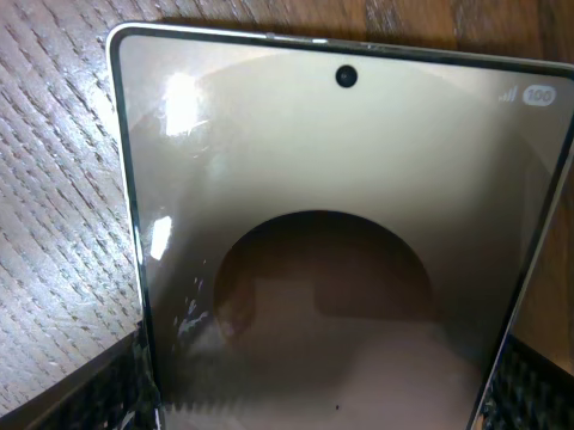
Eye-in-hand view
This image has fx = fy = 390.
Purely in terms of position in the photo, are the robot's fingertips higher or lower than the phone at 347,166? lower
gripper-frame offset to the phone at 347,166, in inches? right 0.2 / up 1.9 / back 0.1
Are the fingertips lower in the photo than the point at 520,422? no
